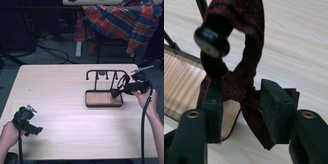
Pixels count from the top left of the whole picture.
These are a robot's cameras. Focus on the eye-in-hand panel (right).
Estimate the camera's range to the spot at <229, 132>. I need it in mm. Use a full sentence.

The distance from the camera to the spot at <229, 132> is 210 mm.

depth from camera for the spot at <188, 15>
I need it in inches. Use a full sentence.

The spot at <188, 15> has a depth from the camera of 11.5 in.

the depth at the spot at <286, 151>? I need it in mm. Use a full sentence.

The range from the camera to the spot at <286, 151> is 209 mm.

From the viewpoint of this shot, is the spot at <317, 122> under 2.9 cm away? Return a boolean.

false

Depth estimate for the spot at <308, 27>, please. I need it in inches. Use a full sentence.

Measured from the camera, the spot at <308, 27> is 11.4 in away.

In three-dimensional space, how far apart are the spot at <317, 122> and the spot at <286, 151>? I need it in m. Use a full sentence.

As the crow flies, the spot at <317, 122> to the spot at <286, 151> is 0.161 m.

